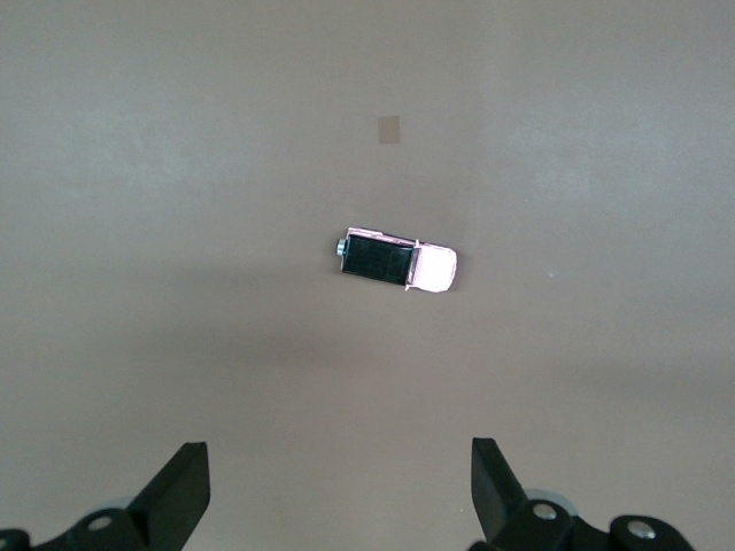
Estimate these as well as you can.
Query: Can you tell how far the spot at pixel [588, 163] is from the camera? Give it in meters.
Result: 0.478 m from the camera.
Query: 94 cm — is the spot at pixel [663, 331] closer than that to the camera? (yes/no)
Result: yes
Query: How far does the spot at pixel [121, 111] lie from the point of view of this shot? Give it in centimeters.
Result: 51.1 cm from the camera.
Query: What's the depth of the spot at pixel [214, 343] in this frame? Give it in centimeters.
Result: It's 54.9 cm away.
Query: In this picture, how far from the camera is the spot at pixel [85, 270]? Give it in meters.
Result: Estimated at 0.548 m.
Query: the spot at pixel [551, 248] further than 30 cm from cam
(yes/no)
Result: yes
